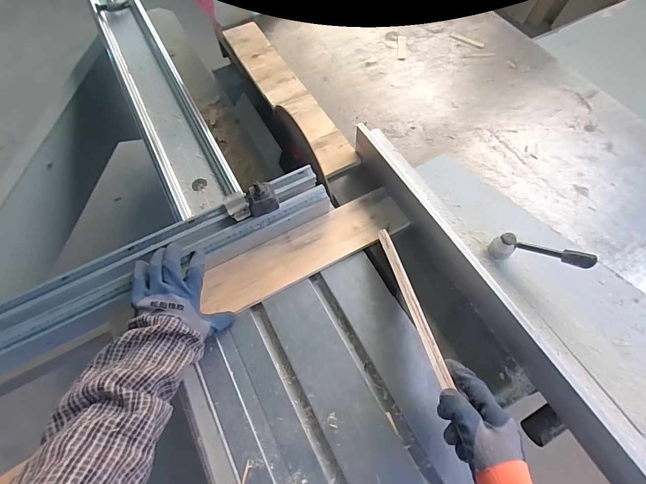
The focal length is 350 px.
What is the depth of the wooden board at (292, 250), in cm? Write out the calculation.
Edge pixels: (201, 302), (397, 204)
Physical size ≈ 37.3 cm
Size in the image = √((397 − 201)² + (302 − 204)²) = 219 px
Distance from the camera = focal length × physical size ÷ size in the image = 350 × 37.3 ÷ 219 = 59.6 cm
